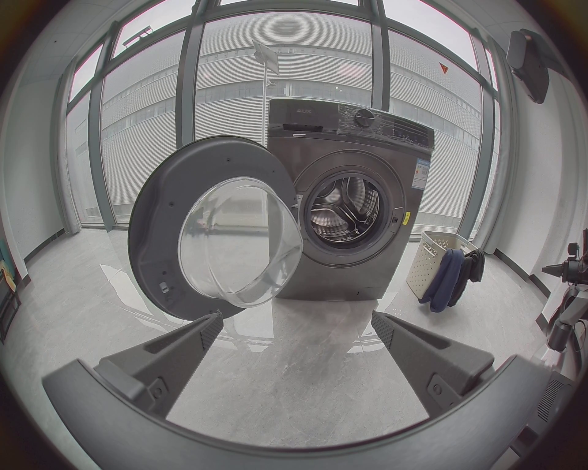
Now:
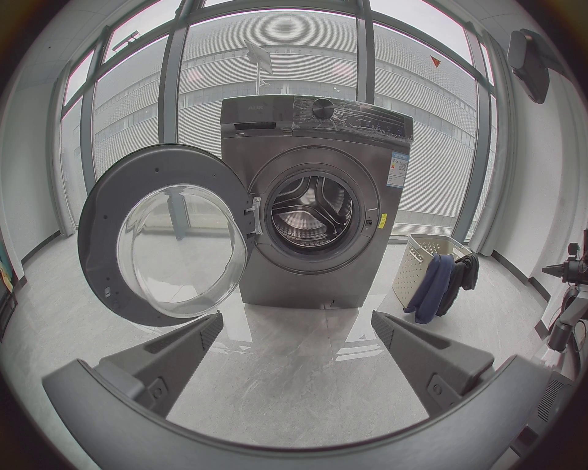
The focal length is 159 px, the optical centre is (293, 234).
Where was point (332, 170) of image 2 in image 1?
[367, 173]
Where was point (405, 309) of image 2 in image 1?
[420, 300]
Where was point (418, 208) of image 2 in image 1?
[422, 208]
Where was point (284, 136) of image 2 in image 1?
[329, 139]
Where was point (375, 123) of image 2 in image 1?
[405, 133]
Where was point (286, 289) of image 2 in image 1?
[316, 281]
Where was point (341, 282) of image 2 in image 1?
[367, 274]
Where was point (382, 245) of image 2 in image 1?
[404, 240]
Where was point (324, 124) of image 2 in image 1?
[364, 132]
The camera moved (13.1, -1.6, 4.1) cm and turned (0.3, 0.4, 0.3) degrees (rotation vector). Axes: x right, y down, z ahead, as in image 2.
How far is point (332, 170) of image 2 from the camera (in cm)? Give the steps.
Match in image 1: (367, 173)
Lens distortion: too large to triangulate
Depth ≈ 44.9 cm
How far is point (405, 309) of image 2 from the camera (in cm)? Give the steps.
Match in image 1: (420, 300)
Lens distortion: too large to triangulate
Depth ≈ 65.0 cm
